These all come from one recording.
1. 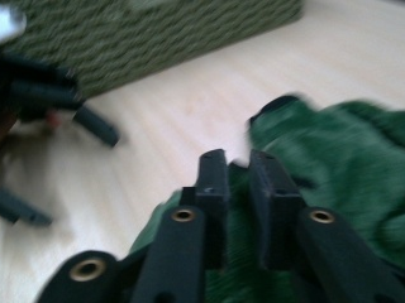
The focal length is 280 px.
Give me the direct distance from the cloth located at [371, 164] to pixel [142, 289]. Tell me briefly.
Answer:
Best guess: 14.1 cm.
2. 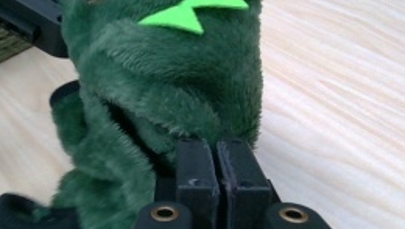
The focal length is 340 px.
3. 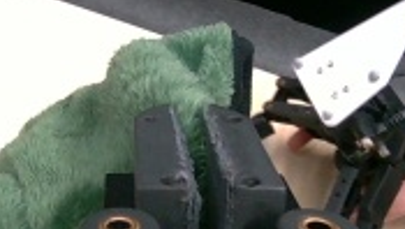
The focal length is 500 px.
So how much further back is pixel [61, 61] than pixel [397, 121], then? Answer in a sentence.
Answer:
The gap is 14.5 cm.
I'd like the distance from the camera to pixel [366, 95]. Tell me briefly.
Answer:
Somewhere near 29.5 cm.
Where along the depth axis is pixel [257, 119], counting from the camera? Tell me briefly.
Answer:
Somewhere near 39.8 cm.
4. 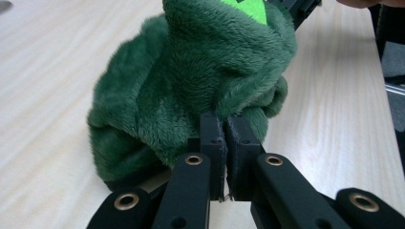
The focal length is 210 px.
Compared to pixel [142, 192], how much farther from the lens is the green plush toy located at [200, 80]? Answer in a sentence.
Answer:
I'd say 5.2 cm.
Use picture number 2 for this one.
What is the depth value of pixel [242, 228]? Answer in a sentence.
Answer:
That's 7.5 cm.
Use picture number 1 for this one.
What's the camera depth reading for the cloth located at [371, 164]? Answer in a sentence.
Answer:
The cloth located at [371, 164] sits about 14.4 cm away.
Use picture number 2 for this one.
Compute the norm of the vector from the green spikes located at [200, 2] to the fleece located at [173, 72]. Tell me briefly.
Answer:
Somewhere around 2.2 cm.
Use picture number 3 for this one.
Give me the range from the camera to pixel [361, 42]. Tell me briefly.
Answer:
31.0 cm or so.
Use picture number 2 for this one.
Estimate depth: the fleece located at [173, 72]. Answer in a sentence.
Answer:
That's 9.6 cm.
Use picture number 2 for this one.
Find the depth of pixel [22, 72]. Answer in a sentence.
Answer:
The camera is 30.9 cm from pixel [22, 72].
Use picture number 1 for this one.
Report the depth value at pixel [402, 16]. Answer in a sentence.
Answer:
That's 36.1 cm.
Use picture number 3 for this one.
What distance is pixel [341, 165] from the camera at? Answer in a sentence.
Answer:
The camera is 34.8 cm from pixel [341, 165].
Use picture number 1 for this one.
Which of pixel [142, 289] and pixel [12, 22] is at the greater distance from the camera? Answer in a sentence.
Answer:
It's pixel [12, 22].
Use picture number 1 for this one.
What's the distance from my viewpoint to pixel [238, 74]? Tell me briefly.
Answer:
Close to 30.6 cm.
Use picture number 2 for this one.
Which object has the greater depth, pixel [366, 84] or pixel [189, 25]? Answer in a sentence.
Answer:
I think pixel [366, 84].
